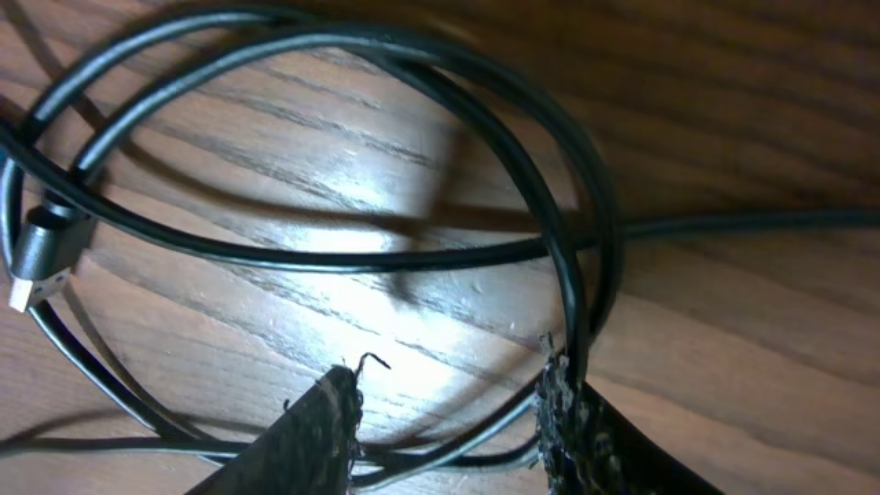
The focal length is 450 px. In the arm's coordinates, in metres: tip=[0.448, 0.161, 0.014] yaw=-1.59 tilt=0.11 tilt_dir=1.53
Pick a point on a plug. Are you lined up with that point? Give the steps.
Plug: at (57, 233)
Spot straight below the gripper: (445, 342)
Gap right in the picture ≈ -0.093 m
Gap up in the picture ≈ 0.030 m
Picture right, in the arm's axes = (cos(yaw), sin(yaw)) = (cos(-1.59), sin(-1.59)) = (-0.019, -1.000)
Picture up, in the arm's axes = (-sin(yaw), cos(yaw)) = (1.000, -0.019)
Move = gap right × picture right + gap up × picture up = -0.093 × (-0.019, -1.000) + 0.030 × (1.000, -0.019) = (0.032, 0.092) m
Target = tip + move = (0.448, 0.161) + (0.032, 0.092) = (0.480, 0.253) m
Distance to move = √(0.032² + 0.092²) = 0.097 m
Lined up (within 0.02 m)? 0.097 ≥ 0.02, so no
